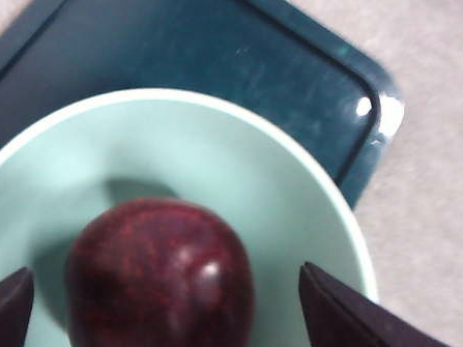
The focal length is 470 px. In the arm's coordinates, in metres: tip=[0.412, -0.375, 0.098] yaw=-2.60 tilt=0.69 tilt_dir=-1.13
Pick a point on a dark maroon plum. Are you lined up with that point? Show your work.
Dark maroon plum: pixel (158, 279)
Going straight down, the gripper lands at: (172, 278)
Offset right in the picture: about -0.004 m
Offset up in the picture: about 0.000 m
Picture right, in the arm's axes = (cos(yaw), sin(yaw)) = (cos(-2.60), sin(-2.60)) = (-0.857, -0.516)
Picture up, in the arm's axes = (-sin(yaw), cos(yaw)) = (0.516, -0.857)
Move = offset right * picture right + offset up * picture up = -0.004 * (-0.857, -0.516) + 0.000 * (0.516, -0.857) = (0.003, 0.002) m
Goal = tip + move = (0.412, -0.375) + (0.003, 0.002) = (0.415, -0.373) m
Length of the move = sqrt(0.003^2 + 0.002^2) = 0.004 m
Lined up (within 0.02 m)? 0.004 < 0.02, so yes
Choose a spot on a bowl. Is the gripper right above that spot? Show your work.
Bowl: pixel (113, 148)
Going straight down, the gripper lands at: (172, 278)
Offset right in the picture: about -0.018 m
Offset up in the picture: about 0.046 m
Picture right, in the arm's axes = (cos(yaw), sin(yaw)) = (cos(-2.60), sin(-2.60)) = (-0.857, -0.516)
Picture up, in the arm's axes = (-sin(yaw), cos(yaw)) = (0.516, -0.857)
Move = offset right * picture right + offset up * picture up = -0.018 * (-0.857, -0.516) + 0.046 * (0.516, -0.857) = (0.039, -0.030) m
Goal = tip + move = (0.412, -0.375) + (0.039, -0.030) = (0.451, -0.405) m
Length of the move = sqrt(0.039^2 + (-0.030)^2) = 0.049 m
Lined up (within 0.02 m)? 0.049 >= 0.02, so no
